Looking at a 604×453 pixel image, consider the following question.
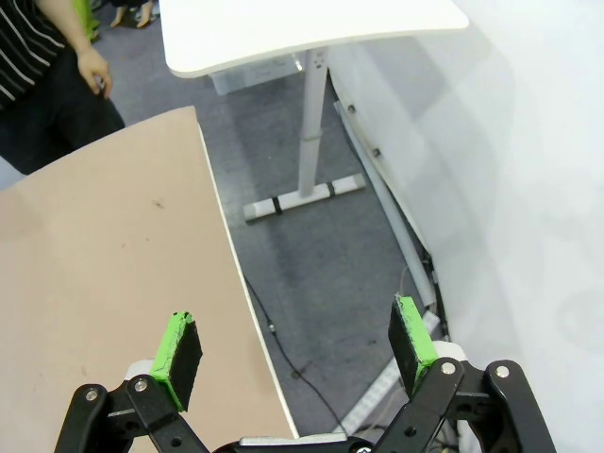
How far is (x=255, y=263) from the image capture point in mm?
1314

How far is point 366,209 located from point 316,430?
35.82 inches

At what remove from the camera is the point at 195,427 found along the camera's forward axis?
315mm

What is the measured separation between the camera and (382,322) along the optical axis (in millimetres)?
1260

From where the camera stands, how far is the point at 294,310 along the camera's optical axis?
4.130 ft

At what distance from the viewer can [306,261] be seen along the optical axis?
1.329m

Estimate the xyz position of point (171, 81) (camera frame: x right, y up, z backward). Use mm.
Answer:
(-711, 819, -1630)

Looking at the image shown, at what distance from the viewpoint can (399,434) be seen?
6.7 centimetres

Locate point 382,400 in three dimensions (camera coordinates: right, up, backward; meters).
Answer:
(0.300, -0.628, -1.150)

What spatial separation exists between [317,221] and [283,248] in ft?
0.596

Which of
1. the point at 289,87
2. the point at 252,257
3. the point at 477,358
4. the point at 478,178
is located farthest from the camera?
the point at 289,87

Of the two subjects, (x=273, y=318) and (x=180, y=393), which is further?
(x=273, y=318)

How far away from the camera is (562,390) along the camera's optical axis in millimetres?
641

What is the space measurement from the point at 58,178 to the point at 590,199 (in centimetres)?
91.6

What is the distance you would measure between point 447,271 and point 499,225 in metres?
0.391

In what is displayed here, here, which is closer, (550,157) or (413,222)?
(550,157)

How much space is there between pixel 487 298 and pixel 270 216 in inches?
34.61

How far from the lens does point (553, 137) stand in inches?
21.21

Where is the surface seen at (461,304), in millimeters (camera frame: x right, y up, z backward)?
(572, -256, -1116)

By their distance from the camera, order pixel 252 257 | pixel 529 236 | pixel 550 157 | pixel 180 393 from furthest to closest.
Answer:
pixel 252 257 → pixel 529 236 → pixel 550 157 → pixel 180 393

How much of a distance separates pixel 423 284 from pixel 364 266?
0.818 feet

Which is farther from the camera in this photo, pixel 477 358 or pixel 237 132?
pixel 237 132

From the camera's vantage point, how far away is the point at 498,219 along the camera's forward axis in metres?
0.815
